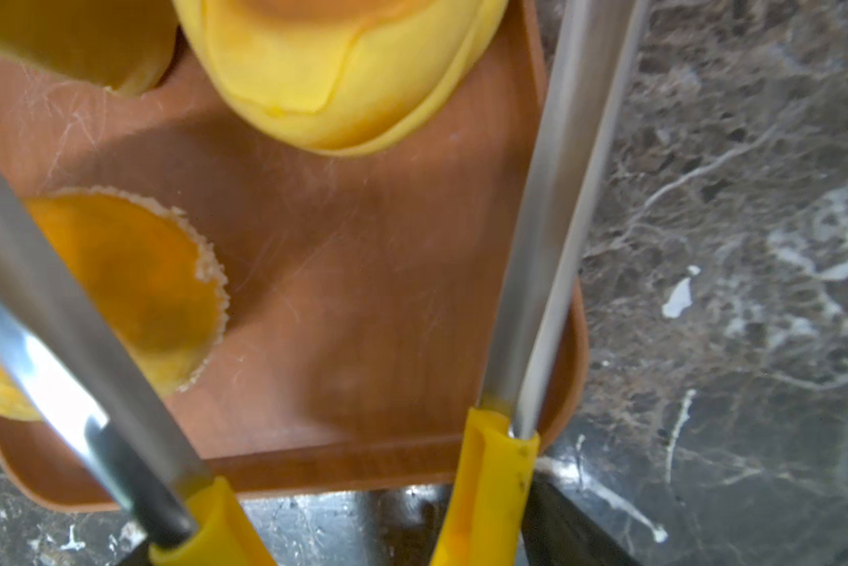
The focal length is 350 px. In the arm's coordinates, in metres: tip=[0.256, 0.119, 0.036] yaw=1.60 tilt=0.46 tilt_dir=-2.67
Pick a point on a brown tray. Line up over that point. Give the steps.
Brown tray: pixel (361, 249)
Spot straight below the gripper: (391, 462)
Error right in the picture ≈ -0.011 m
Error up in the picture ≈ 0.067 m
Picture right, in the arm's axes = (cos(yaw), sin(yaw)) = (cos(1.60), sin(1.60)) = (-0.029, 1.000)
Picture up, in the arm's axes = (-sin(yaw), cos(yaw)) = (-1.000, -0.029)
Move = error right · picture right + error up · picture up = -0.011 · (-0.029, 1.000) + 0.067 · (-1.000, -0.029) = (-0.067, -0.013) m
New position = tip + move = (0.256, 0.119) + (-0.067, -0.013) = (0.189, 0.106) m
Length of the move = √((-0.067)² + (-0.013)²) = 0.068 m
Already lined up (within 0.02 m)? 0.068 ≥ 0.02, so no
